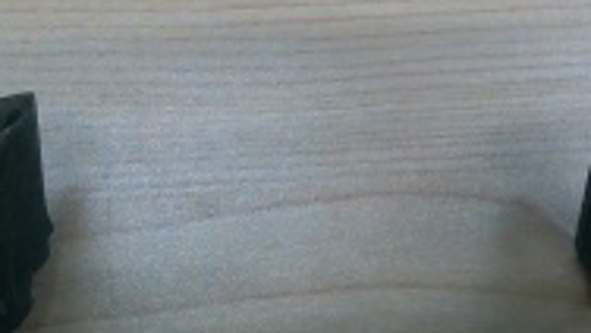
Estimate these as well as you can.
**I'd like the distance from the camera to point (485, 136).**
~12.9 cm

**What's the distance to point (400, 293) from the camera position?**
~11.7 cm

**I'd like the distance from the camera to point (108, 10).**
~13.3 cm

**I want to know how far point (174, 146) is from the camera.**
~12.4 cm

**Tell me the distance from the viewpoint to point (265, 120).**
~12.7 cm

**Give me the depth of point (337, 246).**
~11.9 cm

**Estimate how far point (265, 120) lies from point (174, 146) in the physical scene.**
~1.7 cm

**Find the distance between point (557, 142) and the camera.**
~13.0 cm

